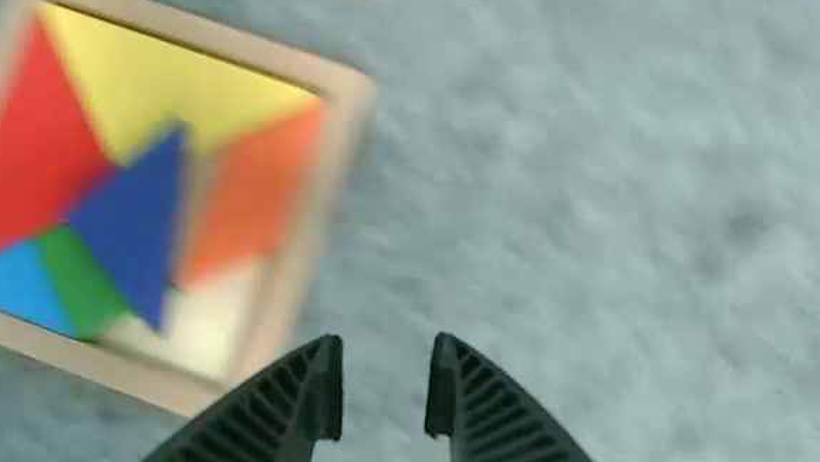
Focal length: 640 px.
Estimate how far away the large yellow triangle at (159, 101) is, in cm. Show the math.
True size ~ 3.6 cm
Edges: (144, 147), (178, 46)
Apparent size = sqrt((178 - 144)**2 + (147 - 46)**2) = 107 px
Depth = focal length * true size / apparent size = 640 * 3.6 / 107 = 21.5 cm
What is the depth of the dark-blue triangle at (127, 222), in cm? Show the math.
True size ~ 3.4 cm
Edges: (69, 213), (176, 230)
Apparent size = sqrt((176 - 69)**2 + (230 - 213)**2) = 108 px
Depth = focal length * true size / apparent size = 640 * 3.4 / 108 = 20.1 cm
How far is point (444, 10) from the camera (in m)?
0.22
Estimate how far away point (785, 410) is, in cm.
20.1
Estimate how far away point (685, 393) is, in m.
0.20
